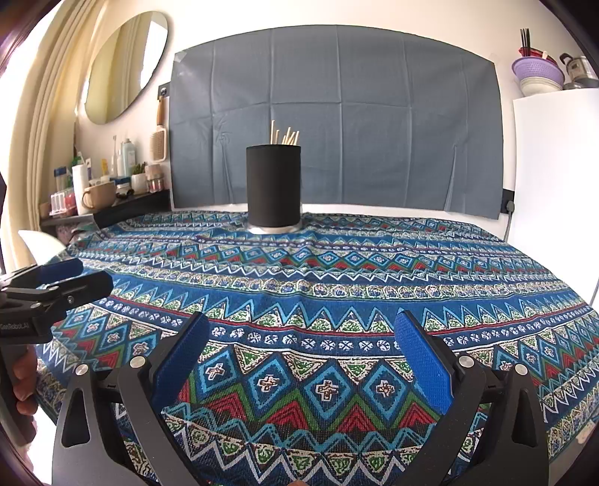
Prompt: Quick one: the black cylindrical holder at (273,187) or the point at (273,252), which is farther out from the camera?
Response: The black cylindrical holder at (273,187)

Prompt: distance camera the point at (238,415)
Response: 10 cm

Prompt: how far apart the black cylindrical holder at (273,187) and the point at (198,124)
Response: 47 cm

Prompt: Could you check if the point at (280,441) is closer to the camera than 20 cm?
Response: Yes

